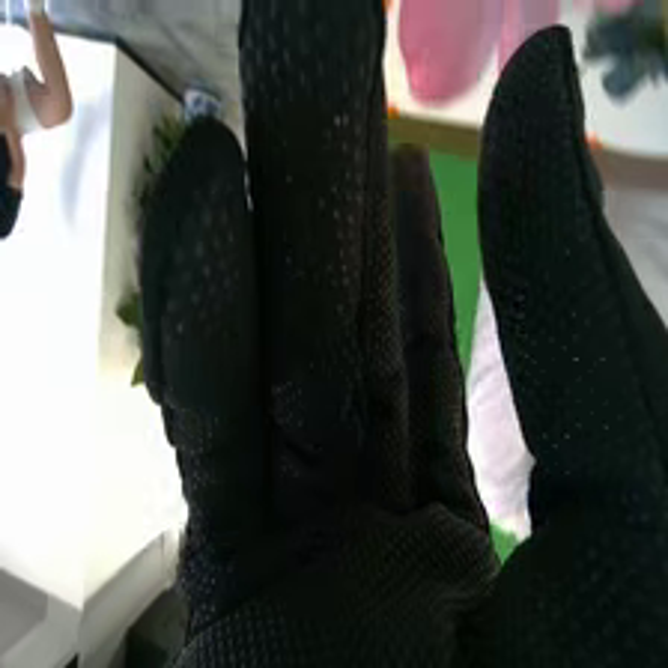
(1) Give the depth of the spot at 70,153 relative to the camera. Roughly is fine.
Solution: 7 feet
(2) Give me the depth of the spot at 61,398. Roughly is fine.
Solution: 7 feet
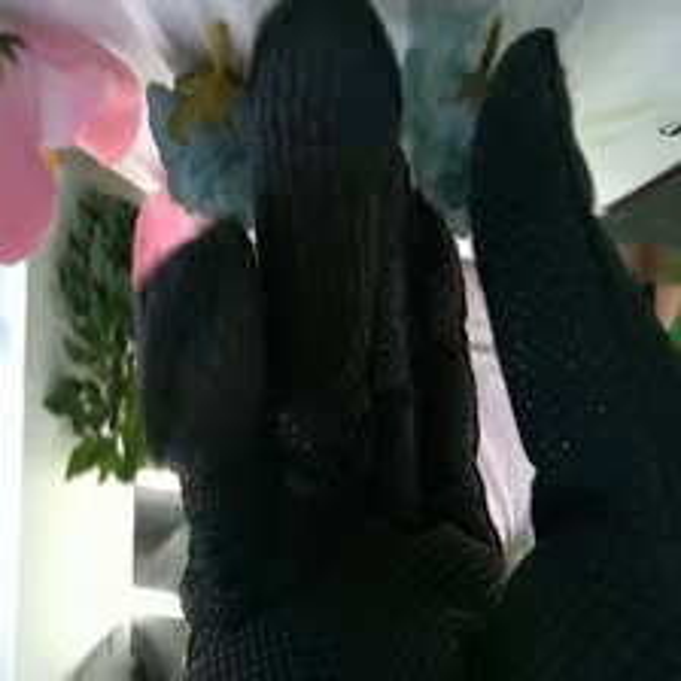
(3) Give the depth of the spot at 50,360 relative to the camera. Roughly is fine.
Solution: 7 feet
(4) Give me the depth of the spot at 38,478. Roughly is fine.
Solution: 7 feet
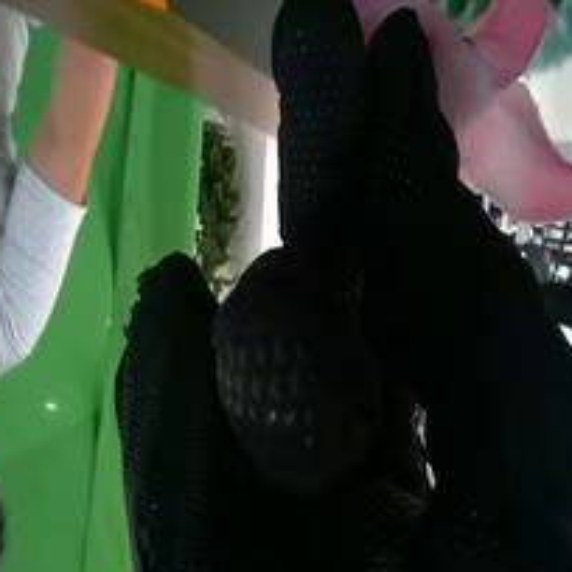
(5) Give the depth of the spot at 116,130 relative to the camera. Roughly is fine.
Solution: 4 feet
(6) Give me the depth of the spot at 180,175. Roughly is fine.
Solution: 4 feet
